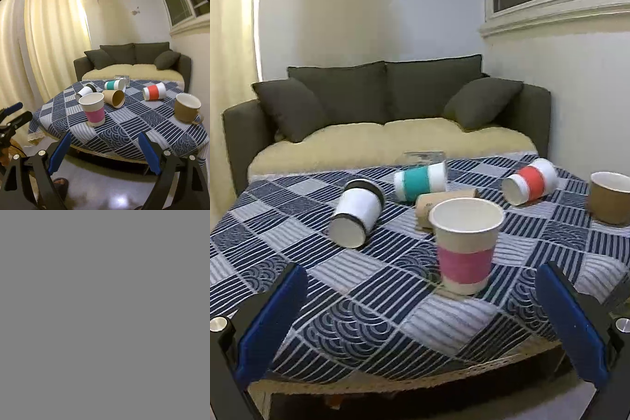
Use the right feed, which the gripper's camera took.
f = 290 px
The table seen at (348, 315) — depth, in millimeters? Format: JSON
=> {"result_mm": 268}
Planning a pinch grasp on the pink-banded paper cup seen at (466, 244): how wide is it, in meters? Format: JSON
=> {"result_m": 0.062}
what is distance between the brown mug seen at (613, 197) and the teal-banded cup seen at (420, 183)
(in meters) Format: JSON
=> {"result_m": 0.330}
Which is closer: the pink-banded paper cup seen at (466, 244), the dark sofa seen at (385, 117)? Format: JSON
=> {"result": "pink-banded paper cup"}
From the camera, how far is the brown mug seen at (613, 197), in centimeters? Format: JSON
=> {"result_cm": 38.4}
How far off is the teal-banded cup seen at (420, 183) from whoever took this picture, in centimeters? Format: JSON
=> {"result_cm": 49.4}
